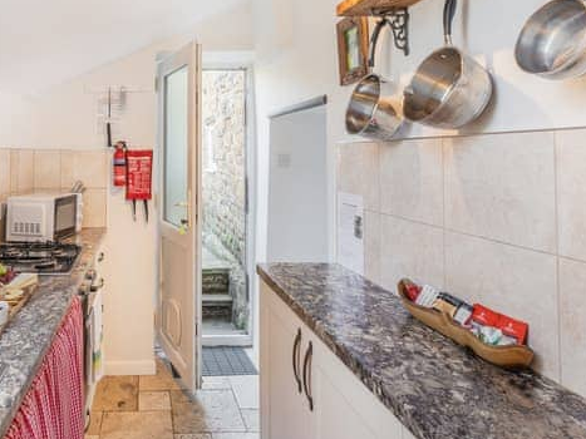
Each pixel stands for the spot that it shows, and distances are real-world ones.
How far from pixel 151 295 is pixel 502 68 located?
2587 mm

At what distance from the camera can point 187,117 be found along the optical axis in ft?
8.60

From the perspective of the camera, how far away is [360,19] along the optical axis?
1.79 meters

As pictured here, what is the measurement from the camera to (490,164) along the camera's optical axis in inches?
46.1

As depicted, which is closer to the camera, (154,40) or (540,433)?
(540,433)

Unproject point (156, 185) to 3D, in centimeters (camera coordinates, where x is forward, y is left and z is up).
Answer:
(307, 94, 24)

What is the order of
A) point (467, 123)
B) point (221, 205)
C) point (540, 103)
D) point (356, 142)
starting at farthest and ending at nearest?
point (221, 205) → point (356, 142) → point (467, 123) → point (540, 103)

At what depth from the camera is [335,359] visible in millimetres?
1224

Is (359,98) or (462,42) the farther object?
(359,98)

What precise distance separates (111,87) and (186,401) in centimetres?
203

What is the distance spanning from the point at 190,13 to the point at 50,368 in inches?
88.0

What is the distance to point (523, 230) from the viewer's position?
1.08 metres

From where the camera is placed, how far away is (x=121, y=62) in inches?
114

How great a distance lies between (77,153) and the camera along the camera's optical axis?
9.43 feet

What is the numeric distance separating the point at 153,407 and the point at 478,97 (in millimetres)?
2390

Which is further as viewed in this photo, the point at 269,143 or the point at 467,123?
the point at 269,143

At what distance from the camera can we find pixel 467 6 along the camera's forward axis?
1256mm

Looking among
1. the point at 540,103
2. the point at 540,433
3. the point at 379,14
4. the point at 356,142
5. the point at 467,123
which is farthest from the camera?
the point at 356,142

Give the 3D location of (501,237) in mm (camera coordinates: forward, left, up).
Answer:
(1143, -489, -41)

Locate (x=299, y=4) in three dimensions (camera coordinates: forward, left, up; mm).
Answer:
(2556, -34, 1217)

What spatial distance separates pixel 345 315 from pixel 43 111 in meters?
2.46

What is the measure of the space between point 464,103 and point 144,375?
8.88 ft

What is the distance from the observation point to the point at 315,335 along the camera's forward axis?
1.34m
